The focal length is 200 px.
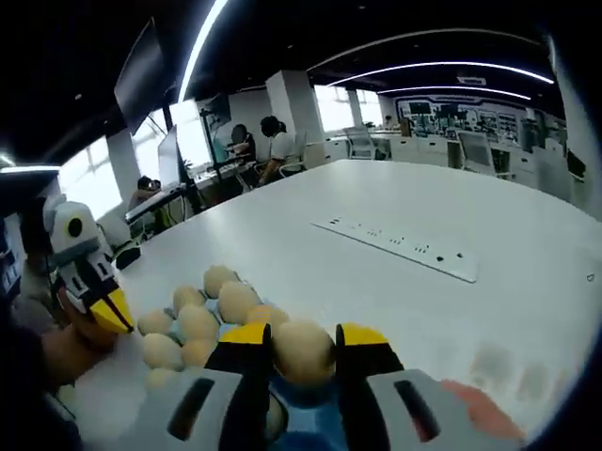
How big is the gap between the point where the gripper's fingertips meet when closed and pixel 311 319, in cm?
6.8

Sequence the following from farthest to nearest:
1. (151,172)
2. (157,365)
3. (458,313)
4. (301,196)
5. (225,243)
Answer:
(151,172) → (301,196) → (225,243) → (458,313) → (157,365)

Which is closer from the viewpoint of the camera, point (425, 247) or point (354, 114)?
point (425, 247)

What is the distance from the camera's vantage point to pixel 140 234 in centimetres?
236.4

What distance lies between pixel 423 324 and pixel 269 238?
29.1 cm

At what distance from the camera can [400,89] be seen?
418.2cm

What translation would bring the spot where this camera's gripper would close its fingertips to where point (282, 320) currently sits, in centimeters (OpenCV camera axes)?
(-2.7, 0.7, 0.5)

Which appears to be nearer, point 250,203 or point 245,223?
point 245,223

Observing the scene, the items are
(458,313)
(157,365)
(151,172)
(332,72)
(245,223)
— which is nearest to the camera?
(157,365)

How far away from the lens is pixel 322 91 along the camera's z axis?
430.1 centimetres

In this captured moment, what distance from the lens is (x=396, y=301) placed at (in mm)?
182

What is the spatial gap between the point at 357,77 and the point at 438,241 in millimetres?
5863

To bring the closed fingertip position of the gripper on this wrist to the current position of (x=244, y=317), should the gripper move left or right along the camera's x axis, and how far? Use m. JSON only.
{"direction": "left", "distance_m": 0.063}

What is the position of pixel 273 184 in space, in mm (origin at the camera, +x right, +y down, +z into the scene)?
(-122, -195, 766)

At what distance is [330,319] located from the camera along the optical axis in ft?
0.597

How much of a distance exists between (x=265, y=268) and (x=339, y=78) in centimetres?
576.9

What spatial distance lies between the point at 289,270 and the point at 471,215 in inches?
13.83

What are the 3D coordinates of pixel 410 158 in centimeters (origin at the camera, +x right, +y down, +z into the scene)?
(132.0, -93.7, 208.0)

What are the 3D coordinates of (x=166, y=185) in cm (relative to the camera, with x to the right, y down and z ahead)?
(-62.0, -21.7, 71.5)

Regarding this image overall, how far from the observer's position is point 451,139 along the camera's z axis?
1.633m

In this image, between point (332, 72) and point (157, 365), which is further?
point (332, 72)

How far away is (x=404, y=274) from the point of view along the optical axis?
0.210 meters

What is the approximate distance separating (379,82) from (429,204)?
6.183 meters

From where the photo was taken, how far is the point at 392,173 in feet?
1.962

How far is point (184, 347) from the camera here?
0.118m

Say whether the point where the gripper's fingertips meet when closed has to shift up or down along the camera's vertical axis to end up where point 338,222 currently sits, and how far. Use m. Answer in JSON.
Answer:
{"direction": "up", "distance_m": 0.077}

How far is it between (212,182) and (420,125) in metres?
5.171
